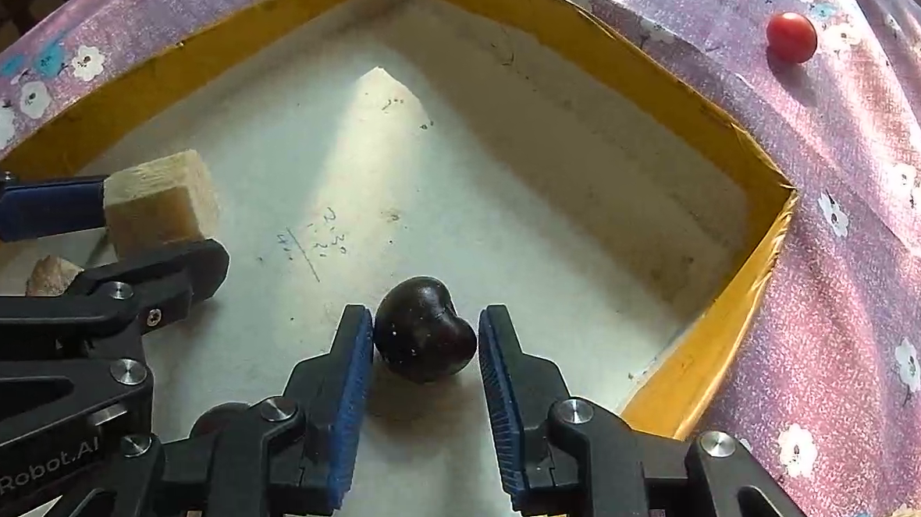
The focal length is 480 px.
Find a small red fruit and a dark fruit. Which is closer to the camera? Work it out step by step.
Small red fruit: pixel (792, 37), depth ≈ 19.1 cm
Dark fruit: pixel (425, 339), depth ≈ 11.1 cm
Comparison: 11.1 < 19.1
Answer: dark fruit
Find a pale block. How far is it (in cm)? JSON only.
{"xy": [160, 207], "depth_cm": 12.5}
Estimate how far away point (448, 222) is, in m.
0.156
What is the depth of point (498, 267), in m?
0.147
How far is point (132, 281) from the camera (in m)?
0.102
